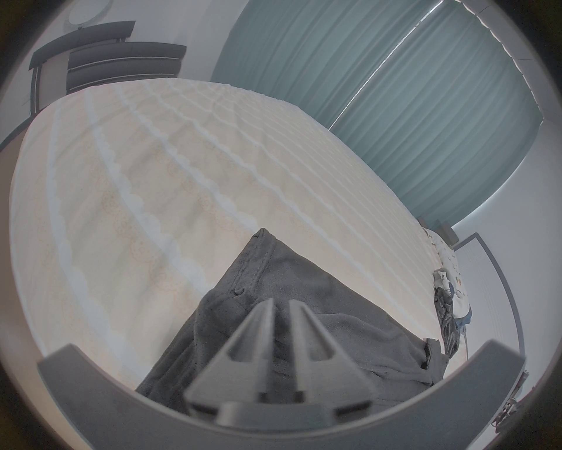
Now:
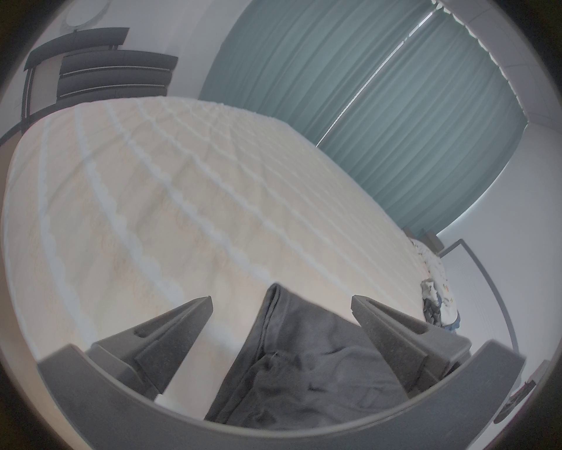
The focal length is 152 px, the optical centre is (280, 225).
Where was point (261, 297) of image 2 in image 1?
[243, 243]
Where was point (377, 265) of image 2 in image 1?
[386, 242]
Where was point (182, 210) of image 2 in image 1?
[175, 161]
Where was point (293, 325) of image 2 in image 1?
[273, 273]
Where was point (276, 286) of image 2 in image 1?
[260, 231]
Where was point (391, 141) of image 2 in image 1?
[406, 126]
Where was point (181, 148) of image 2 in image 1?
[182, 116]
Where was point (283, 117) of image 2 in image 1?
[293, 101]
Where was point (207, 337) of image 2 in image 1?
[174, 273]
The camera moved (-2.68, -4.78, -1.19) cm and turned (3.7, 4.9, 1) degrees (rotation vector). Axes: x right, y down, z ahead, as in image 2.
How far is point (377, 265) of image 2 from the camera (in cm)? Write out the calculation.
In image 1: (386, 242)
Lens distortion: too large to triangulate
Depth ≈ 36.7 cm
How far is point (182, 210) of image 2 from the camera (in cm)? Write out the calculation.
In image 1: (175, 161)
Lens distortion: too large to triangulate
Depth ≈ 15.7 cm
